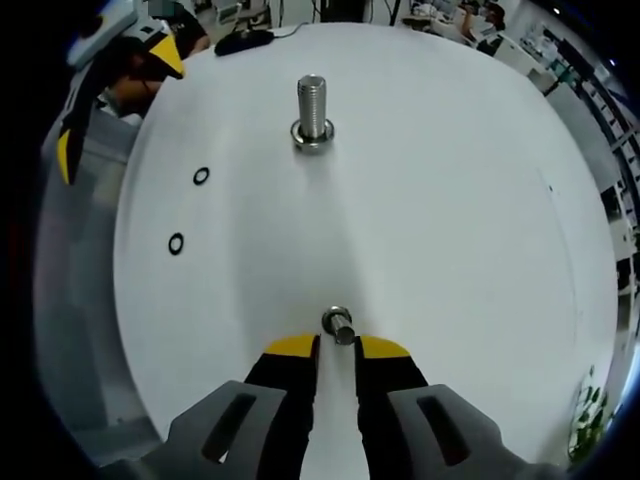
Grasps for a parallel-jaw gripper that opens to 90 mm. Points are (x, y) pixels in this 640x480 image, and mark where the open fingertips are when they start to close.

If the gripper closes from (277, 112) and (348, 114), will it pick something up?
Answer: Yes

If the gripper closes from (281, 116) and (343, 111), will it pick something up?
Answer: Yes

